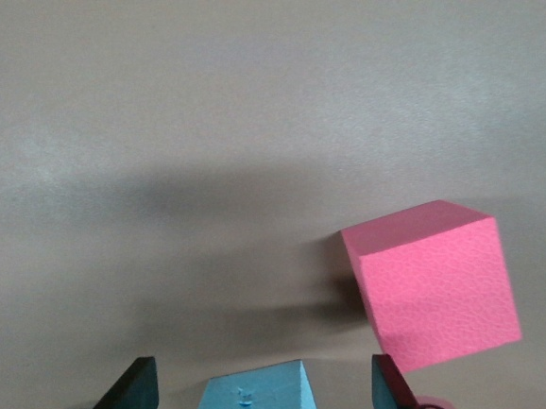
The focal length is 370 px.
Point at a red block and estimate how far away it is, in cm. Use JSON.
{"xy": [430, 294], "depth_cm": 15.9}
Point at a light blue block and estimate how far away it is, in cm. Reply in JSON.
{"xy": [254, 407], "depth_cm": 19.6}
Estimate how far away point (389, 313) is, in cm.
16.1
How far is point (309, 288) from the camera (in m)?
0.220
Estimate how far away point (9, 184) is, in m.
0.213
